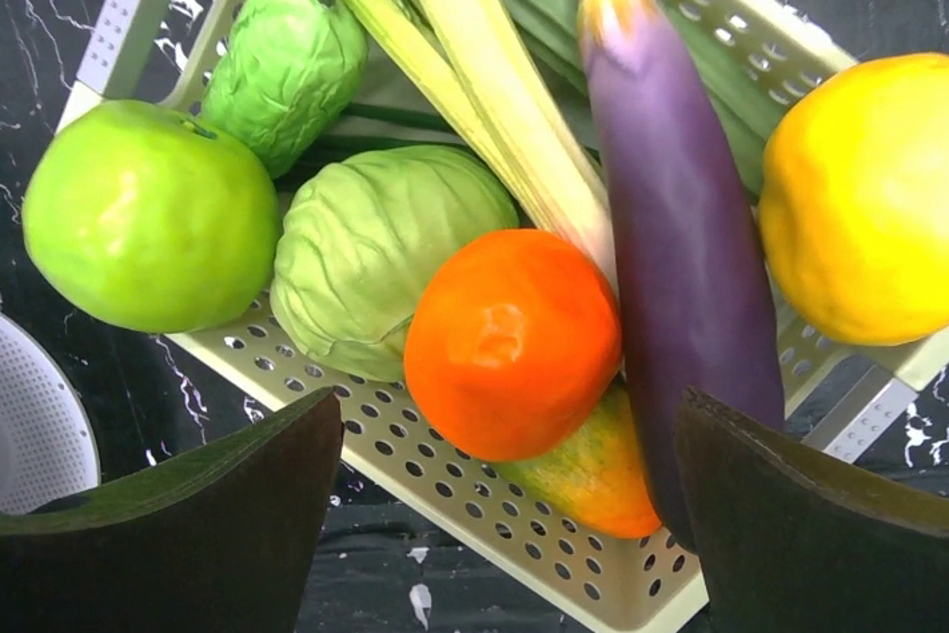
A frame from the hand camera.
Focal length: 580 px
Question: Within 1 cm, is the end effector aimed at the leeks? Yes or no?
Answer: No

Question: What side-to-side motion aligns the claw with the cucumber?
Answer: 7.0 cm to the left to line up with the cucumber.

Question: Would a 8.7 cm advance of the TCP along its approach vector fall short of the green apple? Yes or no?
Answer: No

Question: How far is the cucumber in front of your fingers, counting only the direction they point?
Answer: Looks like 10.1 cm.

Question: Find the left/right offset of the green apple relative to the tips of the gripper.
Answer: 10.9 cm to the left.

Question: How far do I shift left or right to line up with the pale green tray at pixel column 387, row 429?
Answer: Should be 5.1 cm to the left.

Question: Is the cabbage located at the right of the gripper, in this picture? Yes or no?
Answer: No

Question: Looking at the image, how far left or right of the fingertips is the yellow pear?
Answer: About 9.0 cm to the right.

